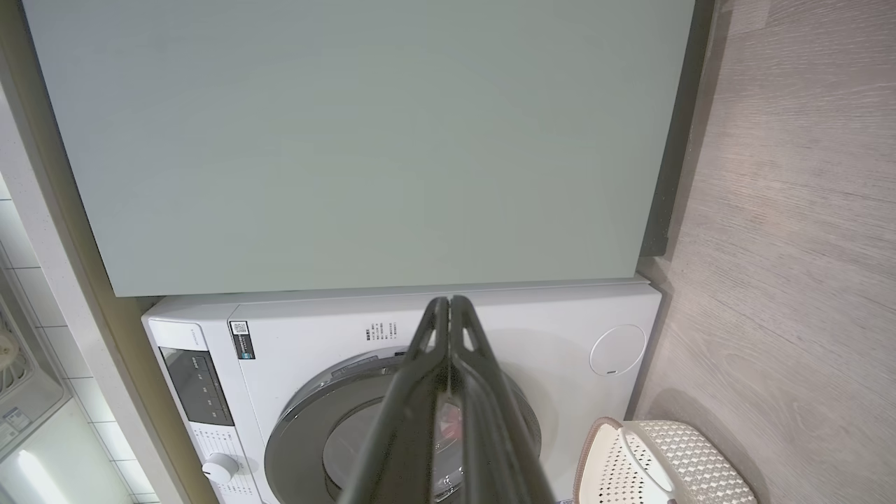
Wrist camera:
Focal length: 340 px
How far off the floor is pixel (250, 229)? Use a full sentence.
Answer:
Pixel (250, 229) is 704 millimeters above the floor.
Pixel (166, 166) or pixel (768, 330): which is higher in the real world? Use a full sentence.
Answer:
The one that's higher is pixel (166, 166).
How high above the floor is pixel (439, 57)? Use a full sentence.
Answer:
Relative to the floor, the height of pixel (439, 57) is 443 millimeters.
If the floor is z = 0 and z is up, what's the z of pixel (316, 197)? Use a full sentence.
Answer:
Relative to the floor, the height of pixel (316, 197) is 610 millimeters.
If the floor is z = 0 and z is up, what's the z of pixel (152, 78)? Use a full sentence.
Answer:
Pixel (152, 78) is 788 millimeters above the floor.
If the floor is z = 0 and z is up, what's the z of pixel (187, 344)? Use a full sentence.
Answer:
Measured up from the floor, pixel (187, 344) is at 831 millimeters.
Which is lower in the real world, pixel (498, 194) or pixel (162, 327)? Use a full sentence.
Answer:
The one that's lower is pixel (498, 194).
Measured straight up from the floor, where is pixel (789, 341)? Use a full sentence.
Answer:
Measured up from the floor, pixel (789, 341) is at 0 millimeters.
